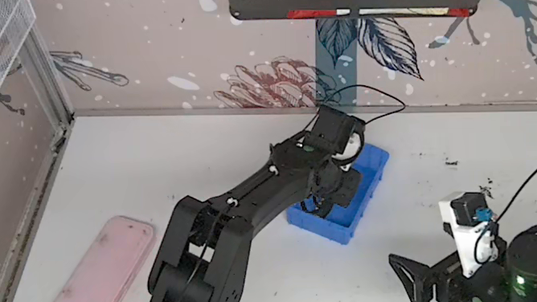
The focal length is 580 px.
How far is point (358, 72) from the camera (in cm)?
121.0
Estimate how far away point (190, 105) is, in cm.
126.9
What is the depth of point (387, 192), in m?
1.099
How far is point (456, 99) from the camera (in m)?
1.259
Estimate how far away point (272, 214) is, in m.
0.734
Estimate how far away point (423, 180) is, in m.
1.117
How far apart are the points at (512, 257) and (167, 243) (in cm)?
36.6
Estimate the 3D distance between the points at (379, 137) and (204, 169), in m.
0.363
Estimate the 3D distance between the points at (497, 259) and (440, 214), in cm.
9.4
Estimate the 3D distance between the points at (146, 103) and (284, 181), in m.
0.634
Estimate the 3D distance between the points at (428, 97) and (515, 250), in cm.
70.5
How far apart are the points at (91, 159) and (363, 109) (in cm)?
57.4
